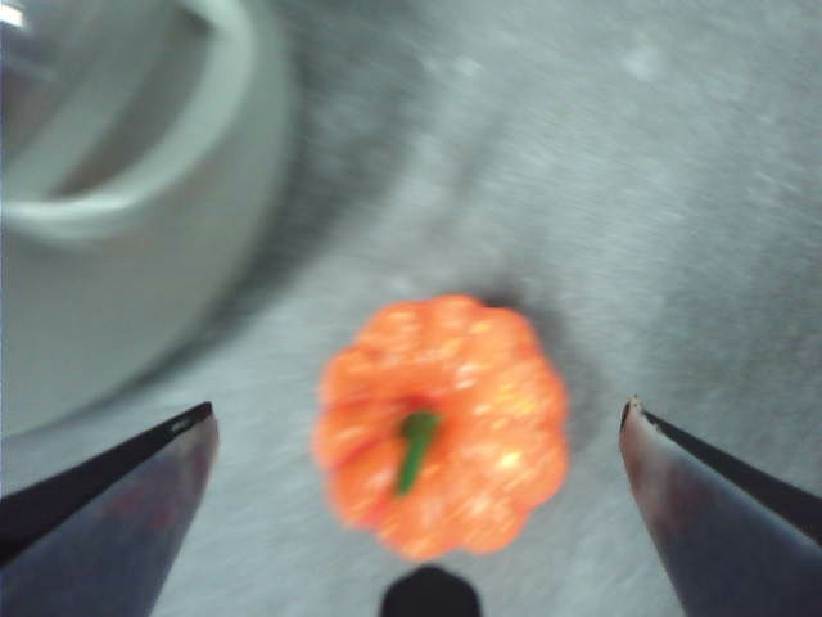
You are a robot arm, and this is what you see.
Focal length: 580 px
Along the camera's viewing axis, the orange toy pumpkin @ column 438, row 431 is 0.17 m out.
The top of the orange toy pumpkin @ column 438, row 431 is 0.05 m above the table.
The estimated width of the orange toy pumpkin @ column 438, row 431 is 0.08 m.
